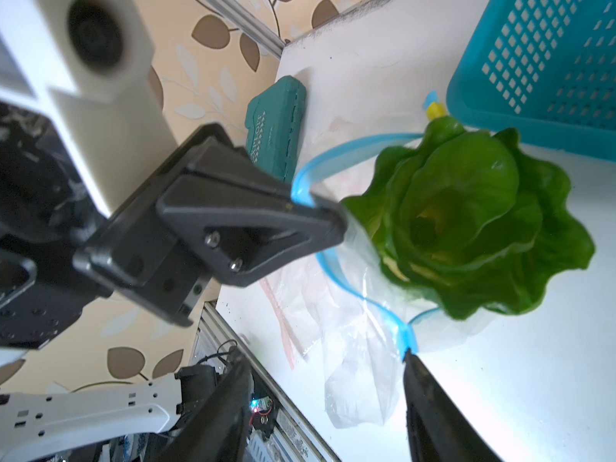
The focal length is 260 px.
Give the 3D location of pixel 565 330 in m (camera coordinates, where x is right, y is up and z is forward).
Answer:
(0.227, -0.081, 0.216)

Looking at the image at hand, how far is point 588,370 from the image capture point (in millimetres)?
202

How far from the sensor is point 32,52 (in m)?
0.089

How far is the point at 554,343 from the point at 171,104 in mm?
813

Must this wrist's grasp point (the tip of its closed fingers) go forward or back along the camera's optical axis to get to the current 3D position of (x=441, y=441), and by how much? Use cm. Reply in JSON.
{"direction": "back", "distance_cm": 3.2}

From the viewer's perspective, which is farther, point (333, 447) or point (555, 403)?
point (333, 447)

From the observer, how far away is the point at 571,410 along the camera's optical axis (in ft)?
0.676

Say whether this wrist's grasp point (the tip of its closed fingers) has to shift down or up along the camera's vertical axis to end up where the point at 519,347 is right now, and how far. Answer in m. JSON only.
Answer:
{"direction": "down", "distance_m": 0.055}

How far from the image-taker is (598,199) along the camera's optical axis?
21.1 centimetres

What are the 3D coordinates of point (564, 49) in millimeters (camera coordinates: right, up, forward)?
(260, 171, 243)

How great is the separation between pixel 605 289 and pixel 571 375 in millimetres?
73

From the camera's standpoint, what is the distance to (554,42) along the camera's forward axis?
9.52 inches

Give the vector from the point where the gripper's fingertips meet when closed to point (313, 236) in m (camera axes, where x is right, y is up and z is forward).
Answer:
(-0.003, 0.047, 0.028)

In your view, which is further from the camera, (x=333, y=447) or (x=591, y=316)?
(x=333, y=447)

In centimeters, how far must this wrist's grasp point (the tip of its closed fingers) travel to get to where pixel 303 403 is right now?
40.0

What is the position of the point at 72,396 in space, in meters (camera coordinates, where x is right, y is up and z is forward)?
(-0.309, -0.203, 0.364)

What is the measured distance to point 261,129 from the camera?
609mm

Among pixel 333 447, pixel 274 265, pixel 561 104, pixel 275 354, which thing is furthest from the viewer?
pixel 275 354

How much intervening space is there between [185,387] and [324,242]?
465 mm

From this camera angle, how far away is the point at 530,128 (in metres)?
0.176

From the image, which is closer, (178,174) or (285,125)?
(178,174)

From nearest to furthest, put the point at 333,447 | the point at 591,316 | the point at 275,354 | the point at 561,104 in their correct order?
the point at 591,316 < the point at 561,104 < the point at 333,447 < the point at 275,354

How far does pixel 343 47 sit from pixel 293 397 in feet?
2.069

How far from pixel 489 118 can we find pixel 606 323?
0.184 metres

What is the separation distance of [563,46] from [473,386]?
0.337m

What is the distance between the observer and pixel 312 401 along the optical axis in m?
0.419

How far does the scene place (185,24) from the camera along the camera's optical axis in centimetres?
64.6
